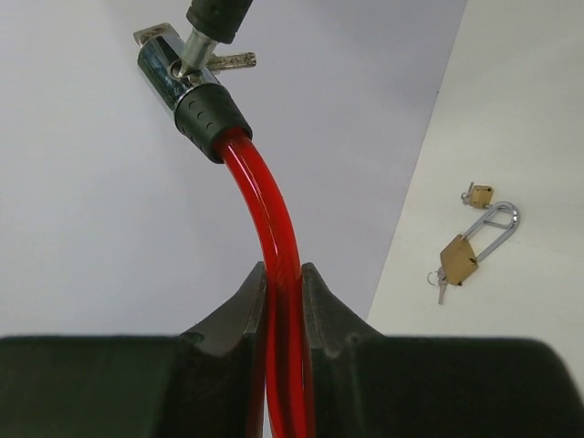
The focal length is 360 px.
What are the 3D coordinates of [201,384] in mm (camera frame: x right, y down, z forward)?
(-12, 21, 46)

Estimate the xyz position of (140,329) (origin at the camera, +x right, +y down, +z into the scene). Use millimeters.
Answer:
(-264, 180, 603)

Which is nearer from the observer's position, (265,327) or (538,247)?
(265,327)

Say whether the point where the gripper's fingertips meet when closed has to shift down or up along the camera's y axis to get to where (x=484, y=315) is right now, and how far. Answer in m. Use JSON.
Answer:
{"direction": "down", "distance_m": 0.091}

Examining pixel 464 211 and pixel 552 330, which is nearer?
pixel 552 330

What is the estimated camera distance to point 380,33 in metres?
0.65

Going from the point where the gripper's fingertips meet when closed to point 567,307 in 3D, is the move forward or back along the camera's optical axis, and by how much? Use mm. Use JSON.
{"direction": "forward", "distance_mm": 183}

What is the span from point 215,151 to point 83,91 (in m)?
0.54

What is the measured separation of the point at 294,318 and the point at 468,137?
0.54m

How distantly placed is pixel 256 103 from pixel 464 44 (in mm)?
392

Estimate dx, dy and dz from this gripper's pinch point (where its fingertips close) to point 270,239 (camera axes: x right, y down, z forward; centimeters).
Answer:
(-0.4, -1.4, -3.1)

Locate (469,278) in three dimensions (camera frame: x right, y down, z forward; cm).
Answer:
(23.0, 7.1, 46.2)

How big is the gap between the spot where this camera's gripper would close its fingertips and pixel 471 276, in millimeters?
395

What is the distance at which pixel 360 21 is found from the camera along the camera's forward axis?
2.086ft

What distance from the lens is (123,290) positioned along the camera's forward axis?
0.59 m

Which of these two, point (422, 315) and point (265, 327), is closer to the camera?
point (265, 327)

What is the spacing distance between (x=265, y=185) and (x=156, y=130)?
1.717ft

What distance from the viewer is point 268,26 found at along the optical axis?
605mm

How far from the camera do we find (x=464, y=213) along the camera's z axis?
19.97 inches

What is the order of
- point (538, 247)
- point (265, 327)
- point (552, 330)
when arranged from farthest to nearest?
point (538, 247)
point (552, 330)
point (265, 327)

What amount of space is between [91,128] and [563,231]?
64.4 centimetres

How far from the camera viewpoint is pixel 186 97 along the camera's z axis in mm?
129

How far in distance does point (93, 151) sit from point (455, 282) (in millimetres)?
575

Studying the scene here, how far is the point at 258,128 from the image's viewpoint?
0.62 meters

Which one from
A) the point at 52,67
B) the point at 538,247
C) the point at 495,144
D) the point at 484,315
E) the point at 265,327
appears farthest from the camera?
the point at 52,67

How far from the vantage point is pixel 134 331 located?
1.974 ft

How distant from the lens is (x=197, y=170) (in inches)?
23.59
